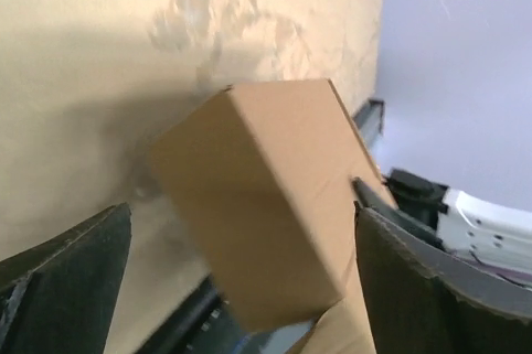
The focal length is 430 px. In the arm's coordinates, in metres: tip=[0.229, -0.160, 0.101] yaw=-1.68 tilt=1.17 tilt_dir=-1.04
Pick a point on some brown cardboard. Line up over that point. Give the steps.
Brown cardboard: pixel (255, 170)
Spot straight below the gripper: (54, 170)
Error right in the image ≈ 0.023 m
Error up in the image ≈ 0.007 m
Image right, in the arm's axes = (cos(yaw), sin(yaw)) = (cos(-1.68), sin(-1.68)) = (-0.109, -0.994)
Image up, in the arm's axes = (-sin(yaw), cos(yaw)) = (0.994, -0.109)
Move = error right * image right + error up * image up = 0.023 * (-0.109, -0.994) + 0.007 * (0.994, -0.109) = (0.004, -0.024) m
Target = tip + move = (0.229, -0.160) + (0.004, -0.024) = (0.233, -0.184) m
Distance to move = sqrt(0.004^2 + (-0.024)^2) = 0.024 m
Lined up before the move (within 0.02 m)? 0.024 >= 0.02, so no
